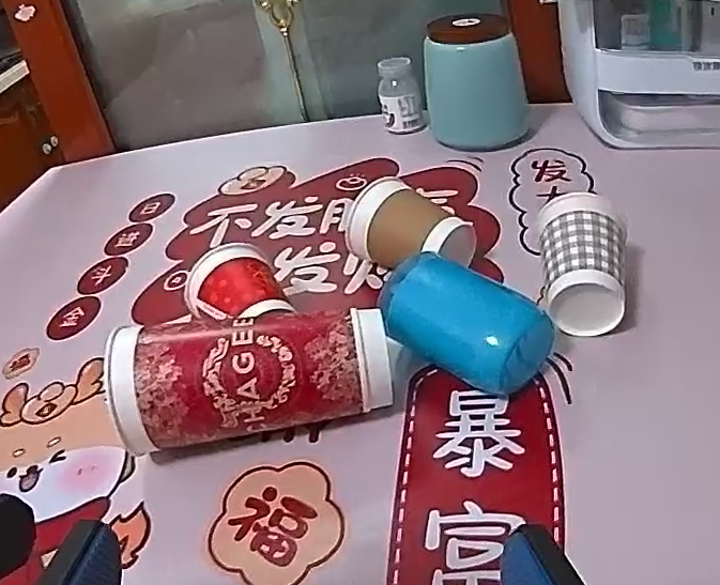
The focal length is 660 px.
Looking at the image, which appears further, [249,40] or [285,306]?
[249,40]

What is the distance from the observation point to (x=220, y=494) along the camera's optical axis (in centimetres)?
39.1

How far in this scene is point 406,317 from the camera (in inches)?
16.99

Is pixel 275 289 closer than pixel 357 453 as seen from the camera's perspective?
No

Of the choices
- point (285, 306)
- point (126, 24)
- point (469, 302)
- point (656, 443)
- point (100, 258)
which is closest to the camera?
point (656, 443)

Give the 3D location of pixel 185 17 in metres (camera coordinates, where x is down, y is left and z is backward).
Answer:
(-0.397, 0.239, -0.856)

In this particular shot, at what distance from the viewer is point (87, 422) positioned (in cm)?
46.7

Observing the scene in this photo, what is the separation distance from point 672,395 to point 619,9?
1.350 ft

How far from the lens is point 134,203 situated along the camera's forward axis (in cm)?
77.9

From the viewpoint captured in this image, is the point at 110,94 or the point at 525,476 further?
the point at 110,94

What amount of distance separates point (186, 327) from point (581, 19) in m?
0.497

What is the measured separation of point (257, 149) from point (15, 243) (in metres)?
0.339

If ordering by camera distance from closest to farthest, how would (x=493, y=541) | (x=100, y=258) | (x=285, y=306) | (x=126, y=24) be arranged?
(x=493, y=541)
(x=285, y=306)
(x=100, y=258)
(x=126, y=24)

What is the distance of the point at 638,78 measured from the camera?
611 mm

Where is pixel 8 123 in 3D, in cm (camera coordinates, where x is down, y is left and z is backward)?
(-57.8, 111.8, -186.3)

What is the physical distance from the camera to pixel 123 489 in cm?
40.6

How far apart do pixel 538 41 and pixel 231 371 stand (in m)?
0.624

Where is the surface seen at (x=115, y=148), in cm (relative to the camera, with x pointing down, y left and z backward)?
(-23.7, 38.2, -97.6)

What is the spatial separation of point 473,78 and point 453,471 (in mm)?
448

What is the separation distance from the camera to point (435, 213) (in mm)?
510

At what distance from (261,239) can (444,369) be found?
28.0cm

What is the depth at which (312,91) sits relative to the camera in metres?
0.911

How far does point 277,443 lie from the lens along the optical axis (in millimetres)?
420
